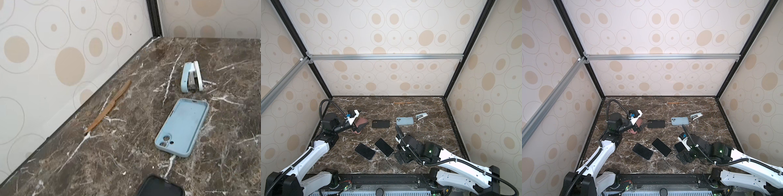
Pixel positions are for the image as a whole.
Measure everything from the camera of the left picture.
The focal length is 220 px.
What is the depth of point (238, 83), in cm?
53.3
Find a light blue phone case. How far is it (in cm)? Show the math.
Location: (182, 127)
Endpoints: (166, 118), (199, 132)
Span in pixels = √((199 − 166)² + (132 − 118)²) = 36 px
Actual span ≈ 7.8 cm
Depth = focal length × actual span ÷ span in pixels = 220 × 7.8 ÷ 36 = 47.7 cm
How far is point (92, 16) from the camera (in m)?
0.671
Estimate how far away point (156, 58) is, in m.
0.737
